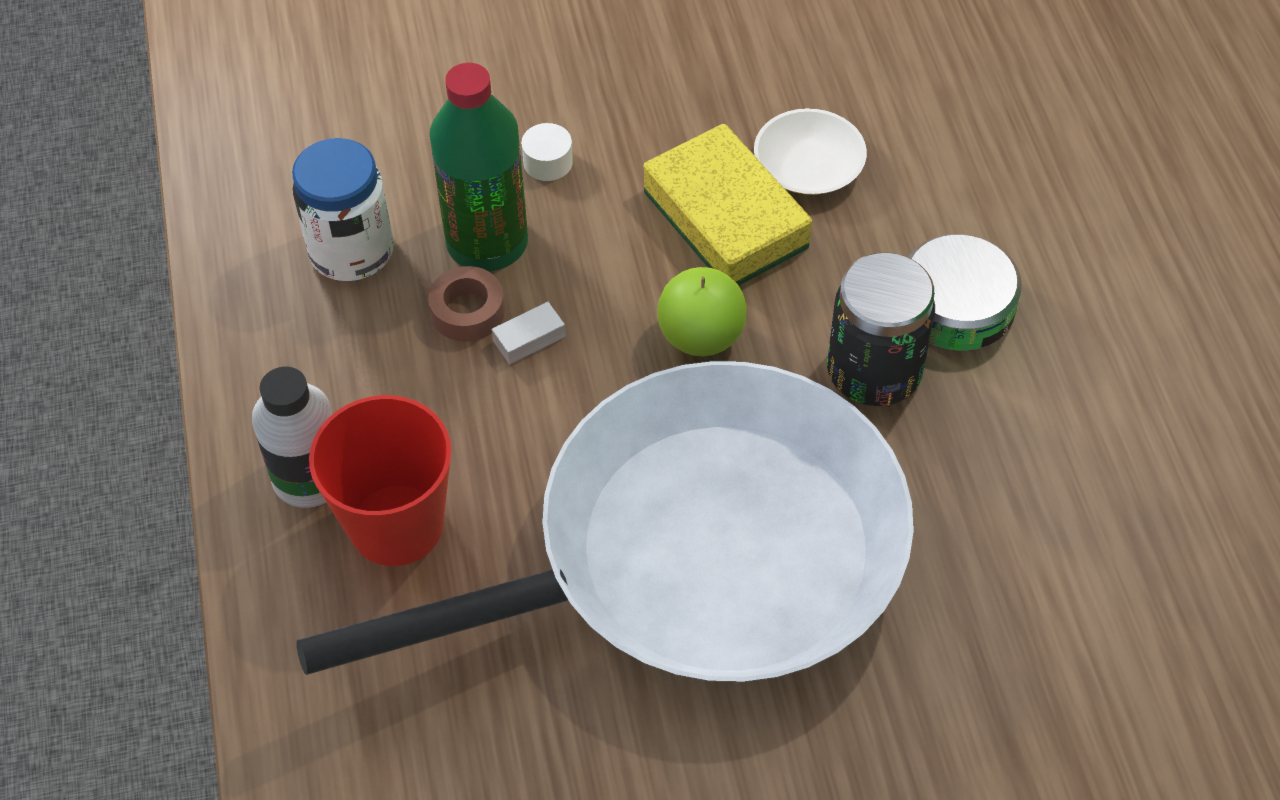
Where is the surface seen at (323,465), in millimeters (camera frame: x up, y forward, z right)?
(-42, 1218, -204)

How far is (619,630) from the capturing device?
1216 mm

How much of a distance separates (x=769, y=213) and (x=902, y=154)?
141 mm

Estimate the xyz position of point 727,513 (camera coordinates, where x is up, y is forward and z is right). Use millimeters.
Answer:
(-76, 1274, 59)

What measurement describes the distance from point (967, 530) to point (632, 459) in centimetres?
23.1

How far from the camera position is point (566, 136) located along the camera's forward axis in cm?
143.7

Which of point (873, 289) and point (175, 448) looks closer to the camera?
point (873, 289)

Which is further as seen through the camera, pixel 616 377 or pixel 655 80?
pixel 655 80

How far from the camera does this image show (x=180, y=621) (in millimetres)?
2211

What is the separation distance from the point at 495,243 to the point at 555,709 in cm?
35.7

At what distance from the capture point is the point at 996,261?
1352 mm

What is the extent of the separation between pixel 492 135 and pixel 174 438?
1.187m

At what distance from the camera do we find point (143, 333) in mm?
2444

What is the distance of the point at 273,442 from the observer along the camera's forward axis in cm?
122.1

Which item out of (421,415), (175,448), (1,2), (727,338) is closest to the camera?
(421,415)

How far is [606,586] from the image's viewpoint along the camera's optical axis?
124.4 cm

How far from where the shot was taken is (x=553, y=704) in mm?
1201
